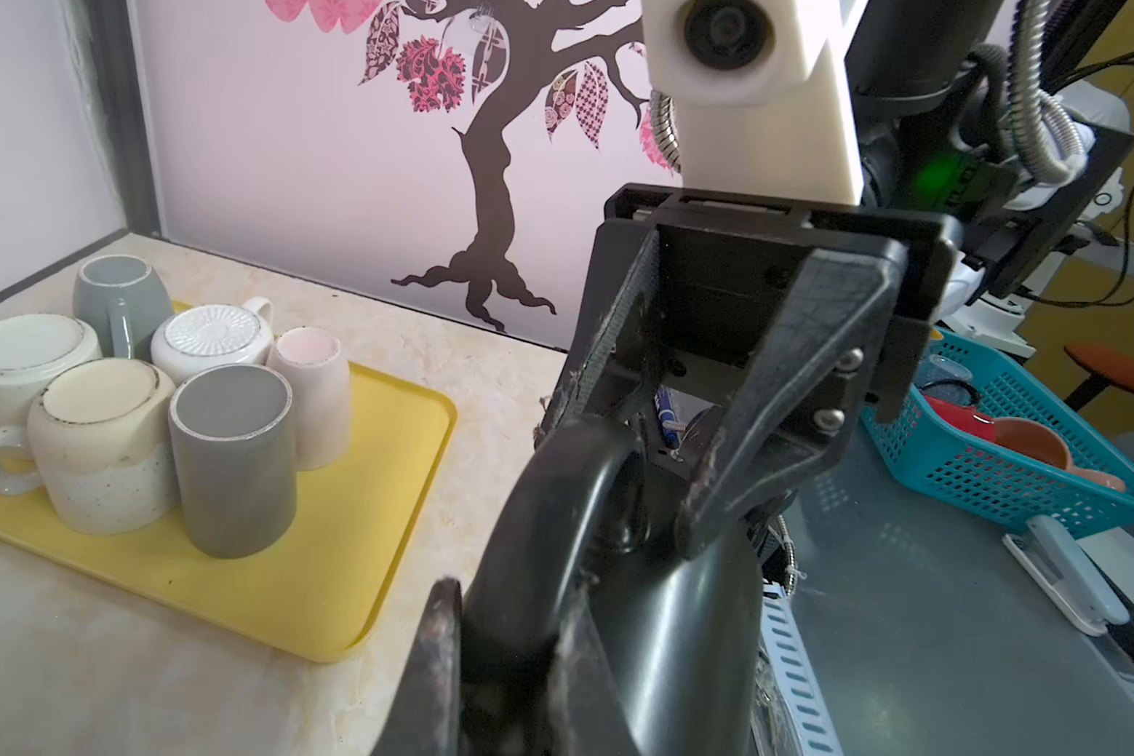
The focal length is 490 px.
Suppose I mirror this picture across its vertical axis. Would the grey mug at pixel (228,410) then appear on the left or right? Right.
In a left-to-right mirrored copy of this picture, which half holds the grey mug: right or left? Right.
